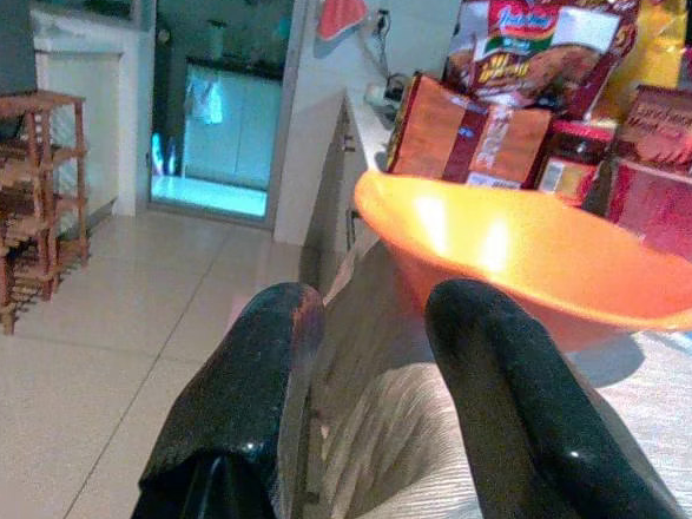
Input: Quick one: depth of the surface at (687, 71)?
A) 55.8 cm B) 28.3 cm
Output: A)
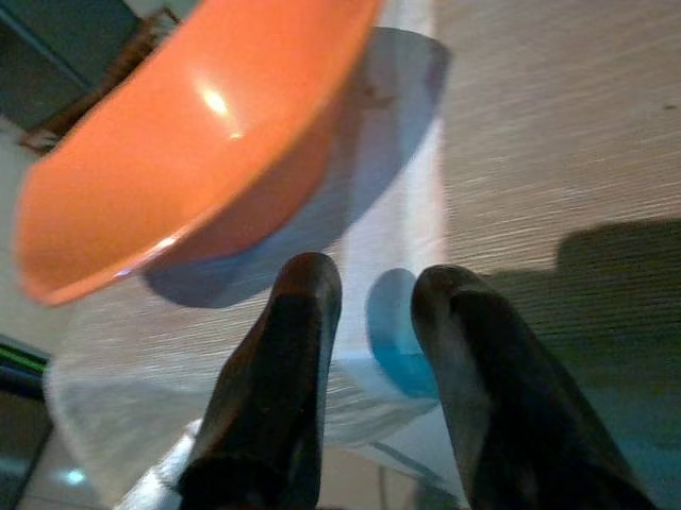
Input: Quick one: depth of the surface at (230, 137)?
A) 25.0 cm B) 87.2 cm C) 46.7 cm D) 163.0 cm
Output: A)
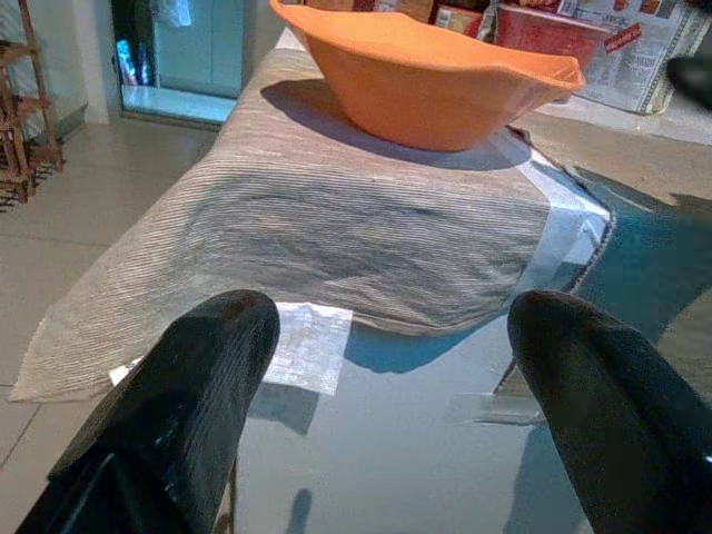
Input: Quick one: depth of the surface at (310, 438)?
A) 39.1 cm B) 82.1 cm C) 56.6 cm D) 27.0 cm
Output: A)
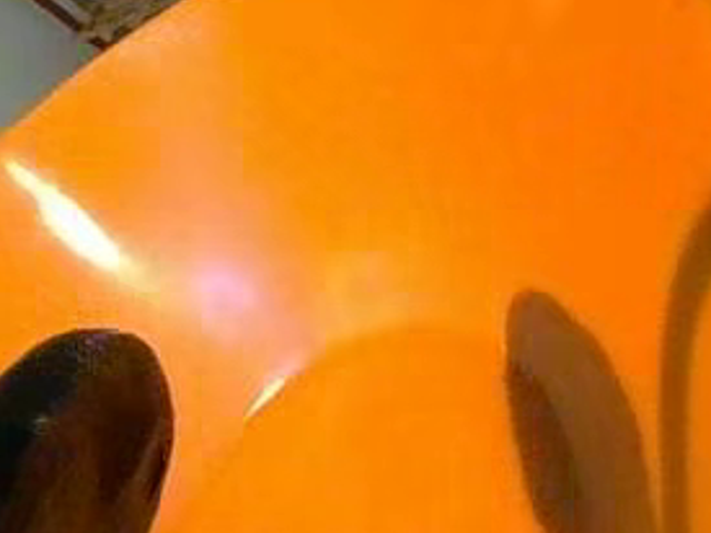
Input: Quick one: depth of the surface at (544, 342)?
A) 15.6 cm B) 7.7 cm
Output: A)
